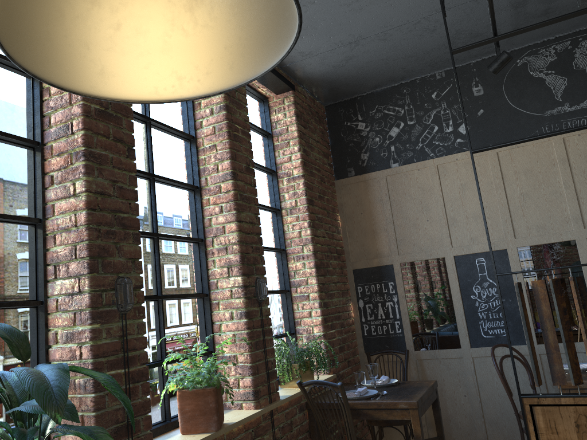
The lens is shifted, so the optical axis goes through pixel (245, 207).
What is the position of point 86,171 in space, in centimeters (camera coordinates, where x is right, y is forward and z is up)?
(-65, 207, 15)

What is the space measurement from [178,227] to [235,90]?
1.04 m

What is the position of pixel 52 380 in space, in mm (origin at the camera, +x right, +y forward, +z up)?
(-557, 1461, -503)

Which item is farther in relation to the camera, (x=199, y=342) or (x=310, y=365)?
(x=310, y=365)

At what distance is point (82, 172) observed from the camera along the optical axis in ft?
6.77

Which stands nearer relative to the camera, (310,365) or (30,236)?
(30,236)

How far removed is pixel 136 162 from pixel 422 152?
2.86m

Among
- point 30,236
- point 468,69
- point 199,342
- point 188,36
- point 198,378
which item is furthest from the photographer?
point 468,69

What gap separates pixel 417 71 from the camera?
4.58 meters

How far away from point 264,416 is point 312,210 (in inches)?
72.4

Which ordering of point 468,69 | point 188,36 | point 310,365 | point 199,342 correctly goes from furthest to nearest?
point 468,69, point 310,365, point 199,342, point 188,36

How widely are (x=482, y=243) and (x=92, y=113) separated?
3.43 meters

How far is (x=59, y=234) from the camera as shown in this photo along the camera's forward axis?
2084mm

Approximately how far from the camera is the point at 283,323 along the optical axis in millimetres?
4038

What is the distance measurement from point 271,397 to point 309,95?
2.86 metres

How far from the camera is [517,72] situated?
4.29 metres

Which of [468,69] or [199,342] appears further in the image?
[468,69]

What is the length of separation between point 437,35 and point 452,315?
2.30 m

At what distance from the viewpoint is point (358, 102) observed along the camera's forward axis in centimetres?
495

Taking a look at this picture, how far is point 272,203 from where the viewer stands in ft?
14.0

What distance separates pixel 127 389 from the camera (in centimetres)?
203

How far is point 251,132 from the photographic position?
13.8ft

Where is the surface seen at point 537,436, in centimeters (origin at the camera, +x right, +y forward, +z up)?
(140, 242, -110)
